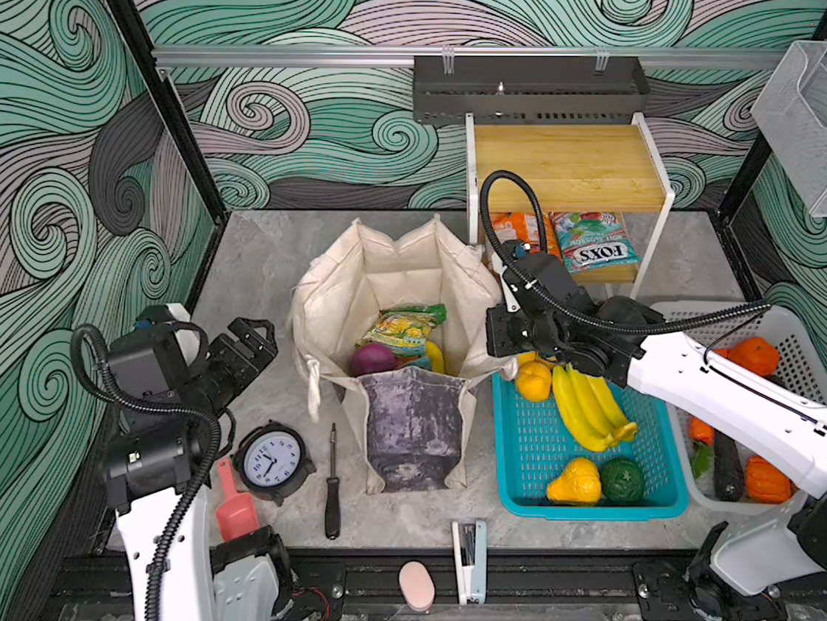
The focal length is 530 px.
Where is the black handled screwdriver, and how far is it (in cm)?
(333, 488), 83.6 cm
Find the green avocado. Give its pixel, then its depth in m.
(622, 481), 0.798 m
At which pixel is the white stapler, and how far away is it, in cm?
(470, 538), 77.3 cm
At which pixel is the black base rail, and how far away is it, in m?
(348, 588), 0.759 m
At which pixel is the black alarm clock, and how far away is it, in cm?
(270, 460), 84.7 cm
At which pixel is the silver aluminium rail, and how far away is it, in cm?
(749, 58), 96.5 cm
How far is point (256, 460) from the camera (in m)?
0.85
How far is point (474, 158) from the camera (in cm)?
81.1
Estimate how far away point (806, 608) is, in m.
0.73
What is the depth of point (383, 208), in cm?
126.5
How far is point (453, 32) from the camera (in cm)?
95.8
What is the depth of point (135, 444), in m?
0.47
